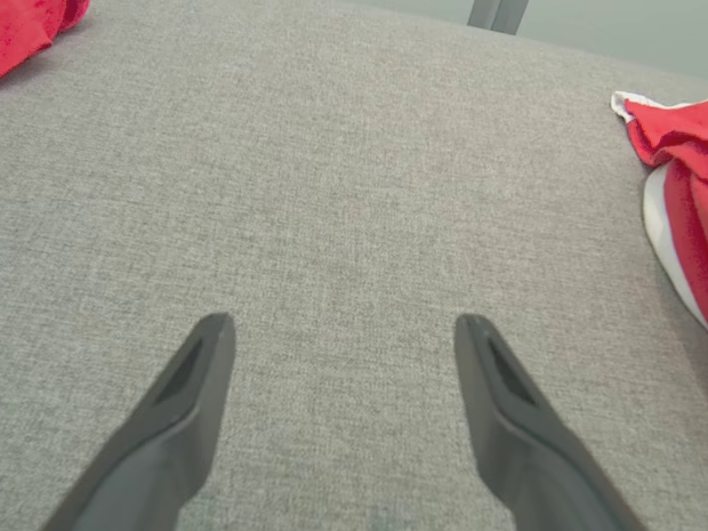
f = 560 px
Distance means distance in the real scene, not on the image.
Q: How far are the point at [177, 95] and the point at [222, 490] from each other? Tell me briefly.
A: Somewhere around 0.179m.
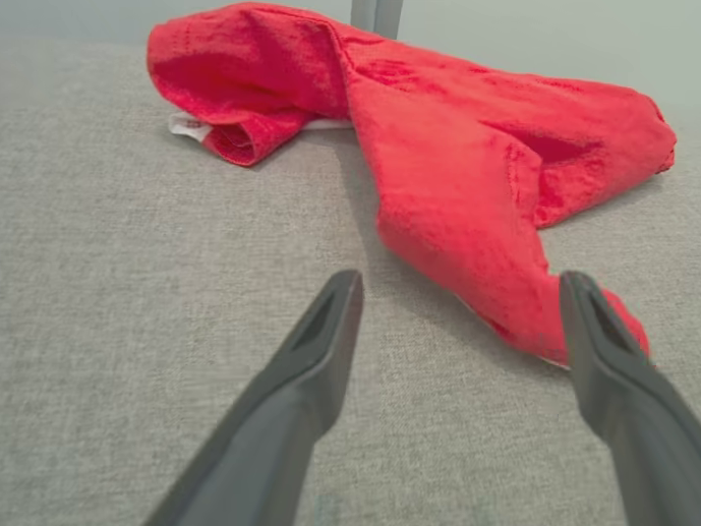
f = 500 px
Q: How far are the point at [696, 246] and the point at [207, 161] from each other? Tell me briefly.
A: Somewhere around 0.264m.
